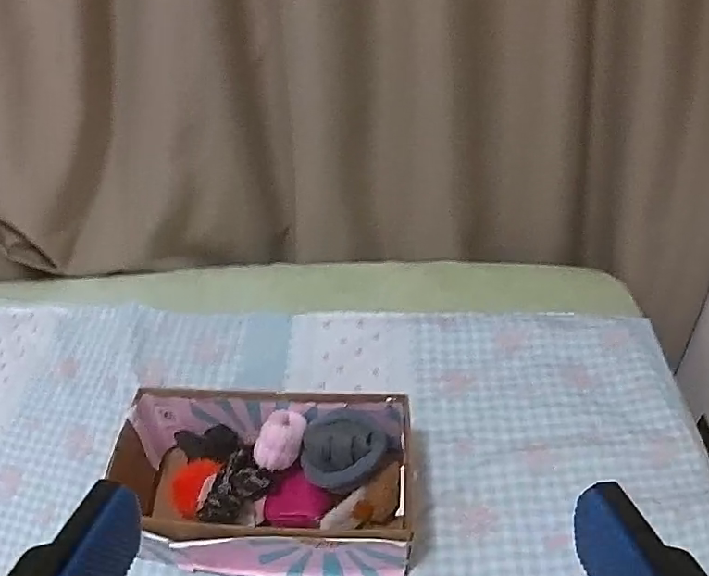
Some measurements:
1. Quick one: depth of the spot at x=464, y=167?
approx. 92.0 cm
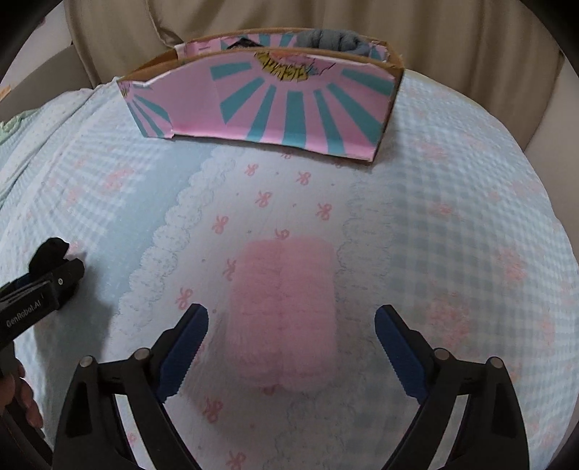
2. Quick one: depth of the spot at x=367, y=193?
approx. 17.4 cm
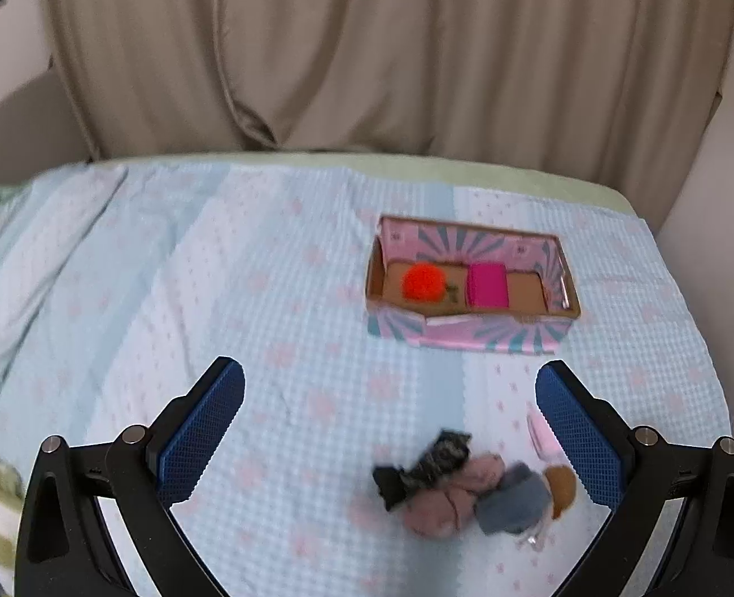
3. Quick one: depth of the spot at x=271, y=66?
approx. 68.7 cm
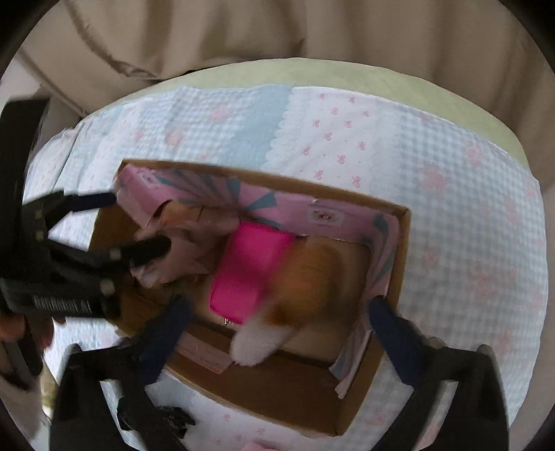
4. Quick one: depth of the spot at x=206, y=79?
approx. 38.9 cm
